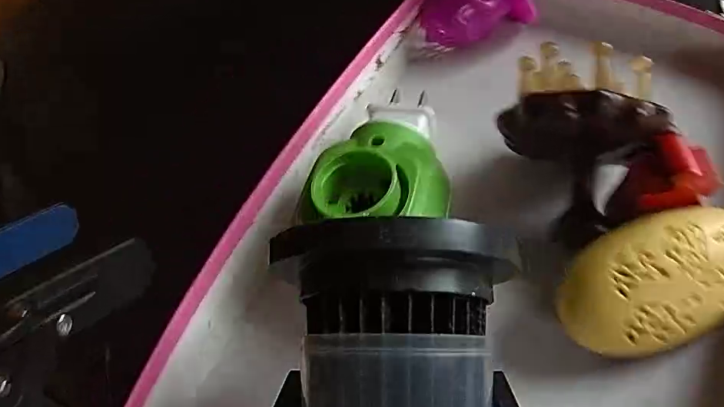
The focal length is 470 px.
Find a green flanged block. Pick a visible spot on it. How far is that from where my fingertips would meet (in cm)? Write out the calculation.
Where the fingertips would meet: at (398, 388), depth ~ 12.9 cm
Green flanged block: at (376, 173), depth ~ 14.9 cm
Forward = object depth - fingertip depth = 14.9 - 12.9 = 2.0 cm
Right of the fingertips ~ -0.7 cm
Down from the fingertips ~ -6.3 cm
Total distance = sqrt(forward**2 + right**2 + down**2) = sqrt(2.0**2 + (-0.7)**2 + (-6.3)**2) = 6.6 cm
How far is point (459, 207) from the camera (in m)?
0.181
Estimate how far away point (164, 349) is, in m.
0.146
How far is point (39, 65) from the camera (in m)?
0.376
